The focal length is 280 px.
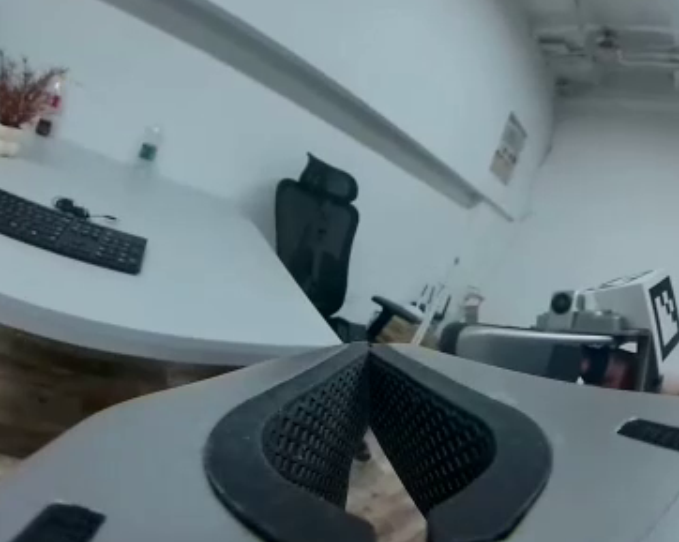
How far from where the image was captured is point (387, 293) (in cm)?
217.1

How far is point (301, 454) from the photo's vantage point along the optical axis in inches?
3.22

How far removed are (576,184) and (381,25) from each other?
227.4 cm

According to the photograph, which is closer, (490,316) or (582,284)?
(582,284)

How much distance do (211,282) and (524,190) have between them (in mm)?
2824

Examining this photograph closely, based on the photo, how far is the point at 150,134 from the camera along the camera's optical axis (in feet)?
3.144

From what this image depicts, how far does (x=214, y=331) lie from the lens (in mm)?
437

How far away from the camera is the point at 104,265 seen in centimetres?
40.9

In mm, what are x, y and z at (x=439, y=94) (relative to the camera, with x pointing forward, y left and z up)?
(1400, -597, 1031)

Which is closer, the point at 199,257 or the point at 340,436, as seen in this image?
the point at 340,436

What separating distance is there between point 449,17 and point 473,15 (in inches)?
10.41

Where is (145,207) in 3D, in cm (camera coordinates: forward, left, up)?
(72.4, 56.2, 16.0)

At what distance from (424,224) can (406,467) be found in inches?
82.00

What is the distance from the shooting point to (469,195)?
86.23 inches

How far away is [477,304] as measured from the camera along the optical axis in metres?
2.281

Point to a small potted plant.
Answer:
(8,134)

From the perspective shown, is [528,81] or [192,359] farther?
[528,81]

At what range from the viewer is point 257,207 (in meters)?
1.372
